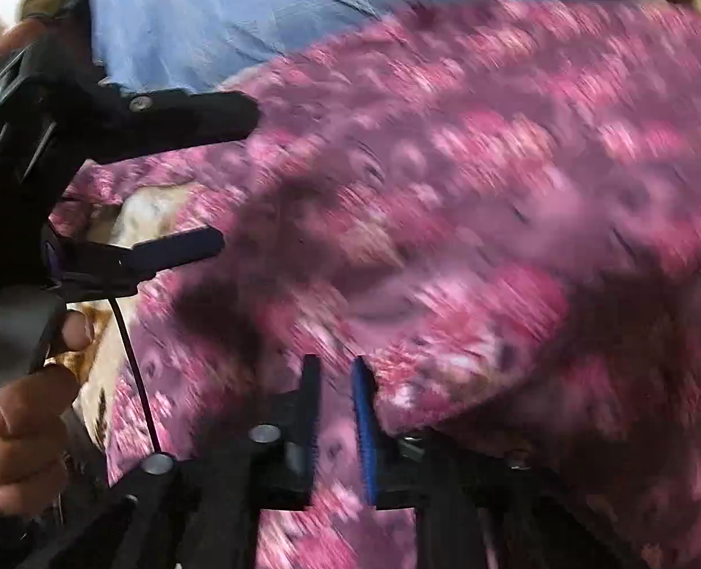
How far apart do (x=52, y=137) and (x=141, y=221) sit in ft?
1.05

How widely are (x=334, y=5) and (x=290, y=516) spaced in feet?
1.61

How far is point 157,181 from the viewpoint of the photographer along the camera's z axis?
35.9cm

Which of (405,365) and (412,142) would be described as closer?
(405,365)

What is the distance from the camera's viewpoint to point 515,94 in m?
0.17

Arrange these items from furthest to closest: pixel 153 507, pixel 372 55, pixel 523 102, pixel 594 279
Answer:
pixel 372 55
pixel 523 102
pixel 594 279
pixel 153 507

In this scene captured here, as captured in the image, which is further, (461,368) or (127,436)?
(127,436)

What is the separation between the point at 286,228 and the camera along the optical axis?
0.672 ft

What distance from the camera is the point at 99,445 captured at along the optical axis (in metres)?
0.23

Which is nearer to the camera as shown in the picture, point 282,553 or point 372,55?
point 282,553

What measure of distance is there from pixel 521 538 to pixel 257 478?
62 millimetres

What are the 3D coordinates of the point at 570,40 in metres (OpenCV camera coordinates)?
(0.199, -0.210, 0.205)

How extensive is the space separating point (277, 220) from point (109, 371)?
217 mm

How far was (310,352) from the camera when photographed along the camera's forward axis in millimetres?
162

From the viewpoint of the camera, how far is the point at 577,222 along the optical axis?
0.12 metres

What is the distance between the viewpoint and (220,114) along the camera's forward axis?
0.299 ft

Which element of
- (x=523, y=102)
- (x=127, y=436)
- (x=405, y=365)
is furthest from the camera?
(x=127, y=436)

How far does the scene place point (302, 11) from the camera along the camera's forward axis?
0.35 meters

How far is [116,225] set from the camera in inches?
14.30

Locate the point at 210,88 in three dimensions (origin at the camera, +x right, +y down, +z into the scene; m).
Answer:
(-0.223, -0.317, 0.467)

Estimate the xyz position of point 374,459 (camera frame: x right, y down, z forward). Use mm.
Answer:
(7, 46, 83)

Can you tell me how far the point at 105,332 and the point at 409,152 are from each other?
322 mm

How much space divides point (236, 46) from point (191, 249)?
0.41 meters
